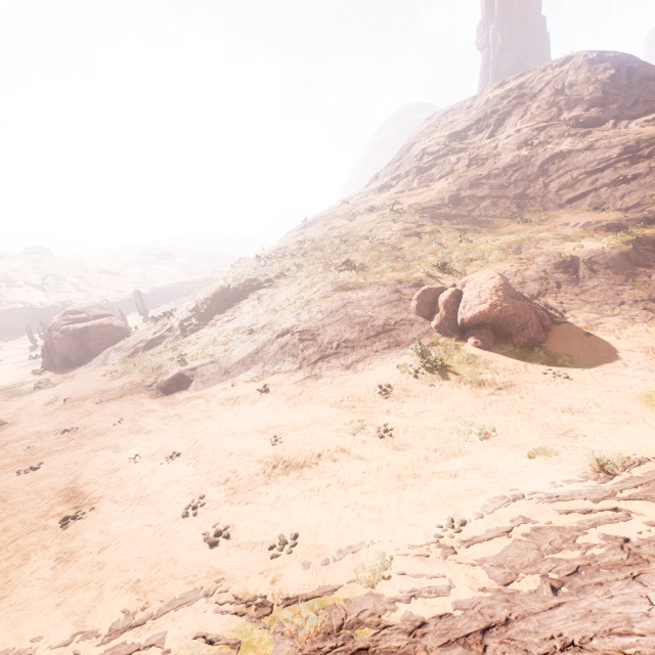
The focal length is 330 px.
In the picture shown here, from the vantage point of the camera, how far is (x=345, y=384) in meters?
13.7

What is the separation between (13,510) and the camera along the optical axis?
32.7 feet

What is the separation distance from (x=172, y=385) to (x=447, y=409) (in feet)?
44.1

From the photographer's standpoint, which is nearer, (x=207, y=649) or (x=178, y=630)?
(x=207, y=649)

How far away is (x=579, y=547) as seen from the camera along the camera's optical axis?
4.60m

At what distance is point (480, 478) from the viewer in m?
7.65

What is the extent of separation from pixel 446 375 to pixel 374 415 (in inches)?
139

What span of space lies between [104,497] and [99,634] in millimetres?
5494

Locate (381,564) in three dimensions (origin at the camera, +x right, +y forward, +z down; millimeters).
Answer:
(866, 5281, 3821)

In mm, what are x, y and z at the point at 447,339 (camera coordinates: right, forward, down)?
(5407, 14727, 529)

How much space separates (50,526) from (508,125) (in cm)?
4813

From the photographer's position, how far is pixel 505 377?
12.2 meters

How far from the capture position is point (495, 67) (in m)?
75.2

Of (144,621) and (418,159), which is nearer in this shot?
(144,621)

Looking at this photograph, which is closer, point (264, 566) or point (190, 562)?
point (264, 566)

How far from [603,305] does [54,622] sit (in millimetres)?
20489

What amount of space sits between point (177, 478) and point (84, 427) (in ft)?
25.7

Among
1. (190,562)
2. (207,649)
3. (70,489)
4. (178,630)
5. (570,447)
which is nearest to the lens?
(207,649)

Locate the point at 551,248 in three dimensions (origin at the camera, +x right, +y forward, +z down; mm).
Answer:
(12525, 18344, -4443)

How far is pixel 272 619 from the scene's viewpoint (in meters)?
4.67

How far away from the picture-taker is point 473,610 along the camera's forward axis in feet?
13.1

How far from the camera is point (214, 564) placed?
6.52 metres

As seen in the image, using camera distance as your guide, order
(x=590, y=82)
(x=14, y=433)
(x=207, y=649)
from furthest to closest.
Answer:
1. (x=590, y=82)
2. (x=14, y=433)
3. (x=207, y=649)
